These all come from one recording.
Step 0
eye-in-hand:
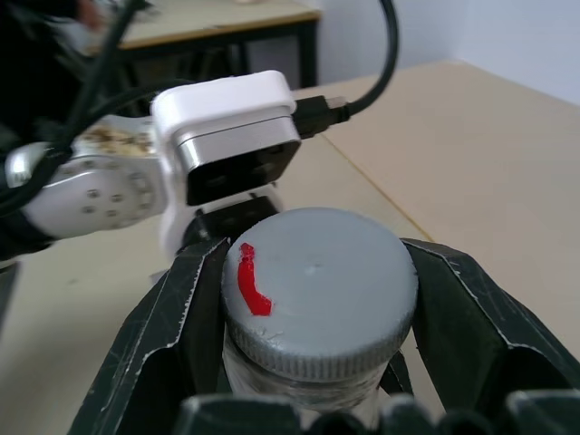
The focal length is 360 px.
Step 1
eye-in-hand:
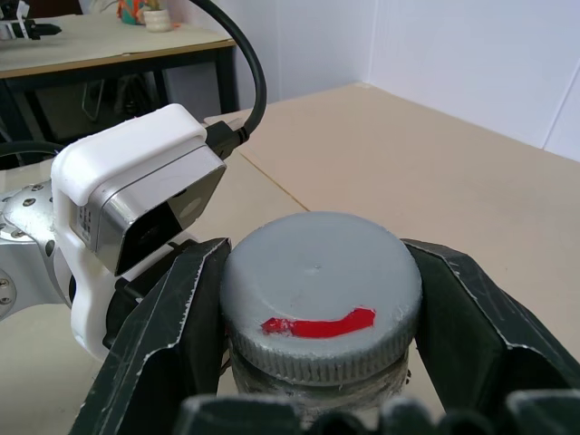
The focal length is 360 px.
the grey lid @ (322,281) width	4.4 cm
